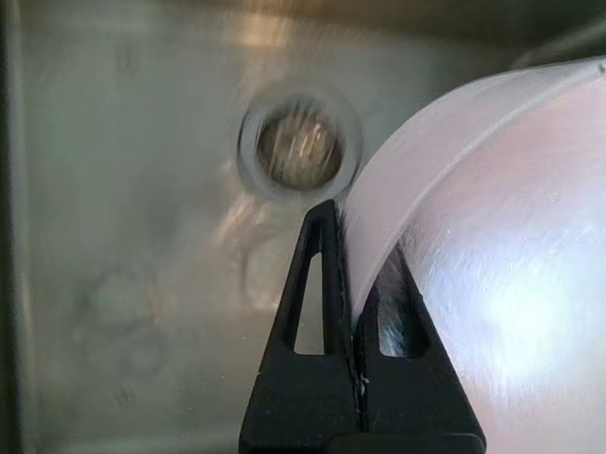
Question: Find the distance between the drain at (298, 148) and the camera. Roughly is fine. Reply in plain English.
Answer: Approximately 0.45 metres.

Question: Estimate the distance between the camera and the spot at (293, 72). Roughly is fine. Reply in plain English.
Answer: Its depth is about 0.44 metres.

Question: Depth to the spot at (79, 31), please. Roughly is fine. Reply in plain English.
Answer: The camera is 0.39 metres from the spot at (79, 31).

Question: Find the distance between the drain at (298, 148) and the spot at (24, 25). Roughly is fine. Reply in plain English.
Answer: Estimated: 0.25 metres.

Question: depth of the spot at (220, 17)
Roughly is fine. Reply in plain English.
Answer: The depth is 0.41 metres.

